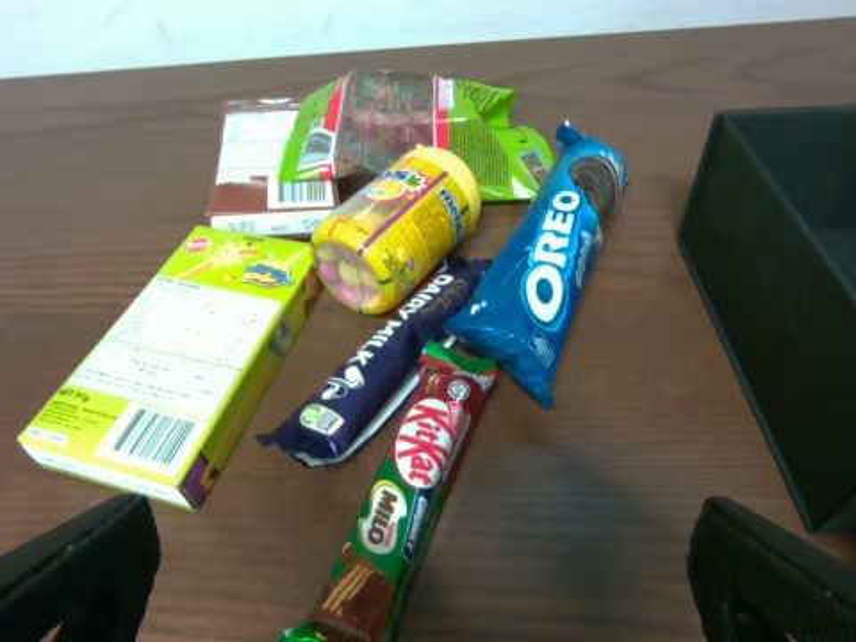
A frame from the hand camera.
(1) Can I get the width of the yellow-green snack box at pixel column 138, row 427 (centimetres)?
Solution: 7.9 cm
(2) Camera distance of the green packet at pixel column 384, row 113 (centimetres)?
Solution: 39.5 cm
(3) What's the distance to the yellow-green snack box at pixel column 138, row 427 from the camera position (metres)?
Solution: 0.239 m
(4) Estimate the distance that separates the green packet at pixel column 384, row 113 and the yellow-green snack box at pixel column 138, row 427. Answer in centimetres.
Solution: 26.0 cm
